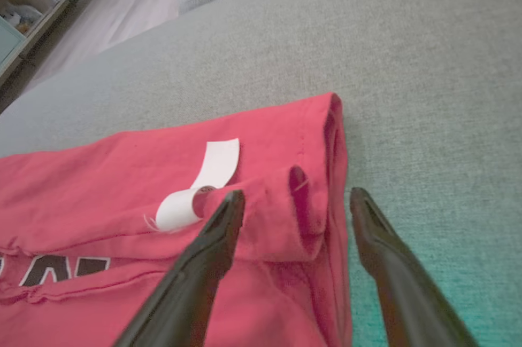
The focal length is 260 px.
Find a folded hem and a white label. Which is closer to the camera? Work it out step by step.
Folded hem: pixel (320, 176), depth: about 11.4 cm
White label: pixel (206, 176), depth: about 14.4 cm
Compare the depths: 11.4 < 14.4
Closer: folded hem
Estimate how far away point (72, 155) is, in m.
0.192
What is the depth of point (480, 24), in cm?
14.6
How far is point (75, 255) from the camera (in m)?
0.165
